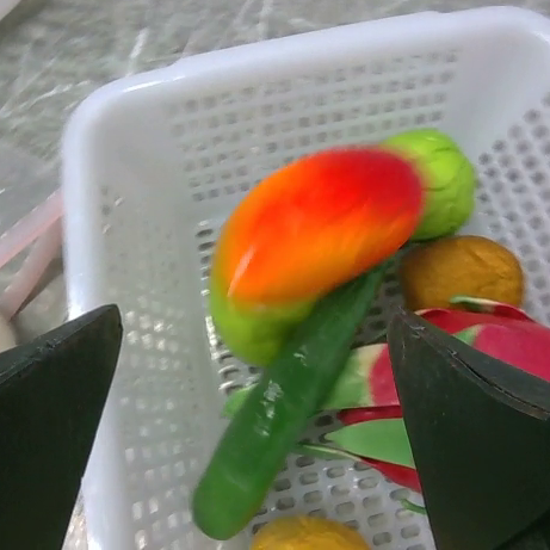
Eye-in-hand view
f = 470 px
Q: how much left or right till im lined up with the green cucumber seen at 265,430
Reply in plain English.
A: Probably 4 mm to the right.
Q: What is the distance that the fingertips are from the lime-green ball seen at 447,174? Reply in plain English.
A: approx 159 mm
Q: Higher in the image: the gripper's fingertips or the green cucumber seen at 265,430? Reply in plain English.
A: The gripper's fingertips are higher in the image.
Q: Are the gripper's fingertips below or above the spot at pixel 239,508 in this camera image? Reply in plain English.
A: In the camera image, the gripper's fingertips are above the spot at pixel 239,508.
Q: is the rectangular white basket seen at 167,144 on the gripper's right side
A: No
